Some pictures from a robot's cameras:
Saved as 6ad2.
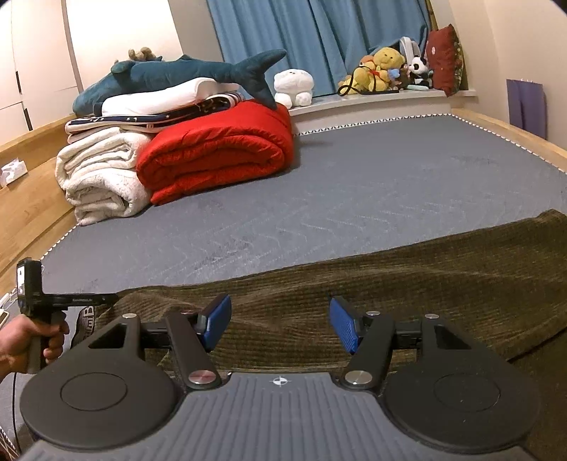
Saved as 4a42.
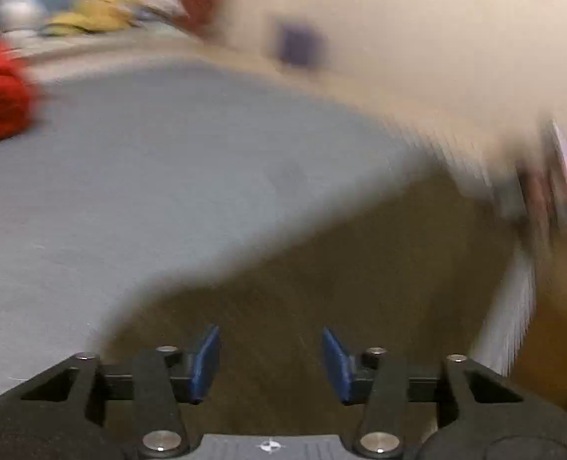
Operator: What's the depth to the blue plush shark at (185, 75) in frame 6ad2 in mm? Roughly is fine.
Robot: 874 mm
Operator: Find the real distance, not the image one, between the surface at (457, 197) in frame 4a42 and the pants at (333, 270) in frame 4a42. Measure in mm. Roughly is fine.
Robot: 317 mm
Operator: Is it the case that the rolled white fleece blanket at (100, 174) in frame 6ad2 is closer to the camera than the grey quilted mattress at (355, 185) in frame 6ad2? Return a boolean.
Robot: false
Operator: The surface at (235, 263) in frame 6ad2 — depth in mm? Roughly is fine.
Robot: 485 mm
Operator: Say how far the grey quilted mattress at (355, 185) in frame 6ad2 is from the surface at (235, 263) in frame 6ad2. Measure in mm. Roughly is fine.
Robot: 348 mm
